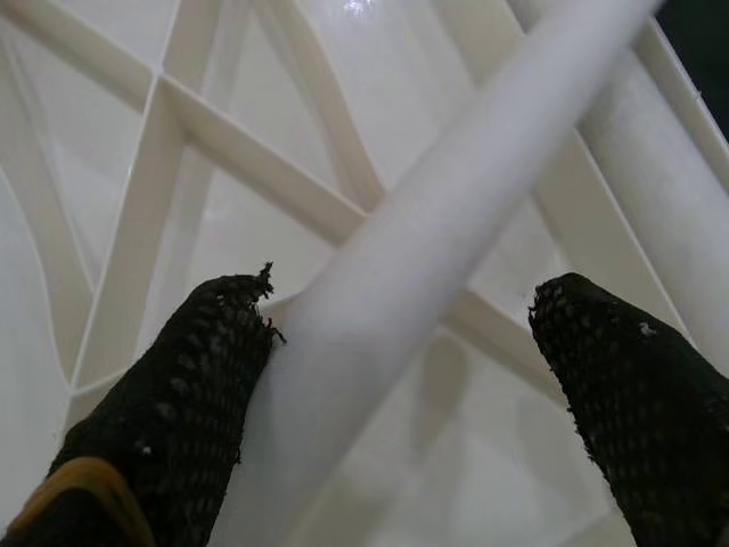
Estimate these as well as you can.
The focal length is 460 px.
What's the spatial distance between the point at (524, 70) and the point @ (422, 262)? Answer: 6.4 centimetres
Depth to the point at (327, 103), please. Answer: 16.9 centimetres
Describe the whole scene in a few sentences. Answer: Two dark gripper fingers reach in from the bottom of the view, on either side of a smooth white pole. Behind the pole is a white plastic surface with raised ribs crossing it, and another white rounded length runs along the right side. The top right corner is dark.
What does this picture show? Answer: A gripper with dark, worn fingers is positioned around a white pole in front of a ribbed white plastic surface.
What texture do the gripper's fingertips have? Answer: Bumpy, with frayed edges
